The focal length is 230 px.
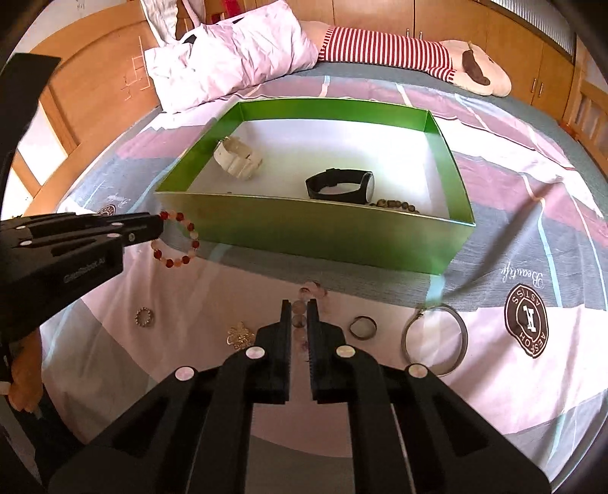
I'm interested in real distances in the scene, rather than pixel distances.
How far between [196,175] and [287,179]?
112 millimetres

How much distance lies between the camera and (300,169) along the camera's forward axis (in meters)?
0.29

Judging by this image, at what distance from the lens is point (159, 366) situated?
16.3cm

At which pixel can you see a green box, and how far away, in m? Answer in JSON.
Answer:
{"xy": [304, 236], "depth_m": 0.189}

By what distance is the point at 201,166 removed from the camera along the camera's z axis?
0.25 m

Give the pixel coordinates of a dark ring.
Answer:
(362, 326)

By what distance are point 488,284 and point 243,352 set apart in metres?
0.21

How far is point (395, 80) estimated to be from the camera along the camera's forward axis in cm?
53.8

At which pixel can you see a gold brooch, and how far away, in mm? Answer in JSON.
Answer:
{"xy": [239, 336], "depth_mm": 177}

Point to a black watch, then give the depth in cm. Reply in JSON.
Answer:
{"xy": [341, 185], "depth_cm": 26.6}

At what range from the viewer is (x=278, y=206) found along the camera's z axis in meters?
0.17

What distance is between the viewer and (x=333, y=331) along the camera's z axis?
9.4 centimetres

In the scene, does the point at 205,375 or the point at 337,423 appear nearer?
the point at 205,375

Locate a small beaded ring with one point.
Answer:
[144, 317]

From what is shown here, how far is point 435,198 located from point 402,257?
0.10 m

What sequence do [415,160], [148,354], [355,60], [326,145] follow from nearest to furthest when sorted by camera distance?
[148,354] < [415,160] < [326,145] < [355,60]

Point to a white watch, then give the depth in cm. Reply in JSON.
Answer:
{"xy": [237, 157], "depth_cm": 24.4}

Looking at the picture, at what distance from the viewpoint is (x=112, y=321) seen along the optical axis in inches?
7.46

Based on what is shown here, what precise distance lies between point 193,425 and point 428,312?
185 mm

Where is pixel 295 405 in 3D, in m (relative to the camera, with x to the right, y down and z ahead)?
(-0.004, 0.115, 0.143)

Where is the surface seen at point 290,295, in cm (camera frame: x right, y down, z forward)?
(-0.8, 4.0, 19.5)

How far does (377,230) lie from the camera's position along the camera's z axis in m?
0.16

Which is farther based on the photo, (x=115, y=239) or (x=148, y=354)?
(x=148, y=354)
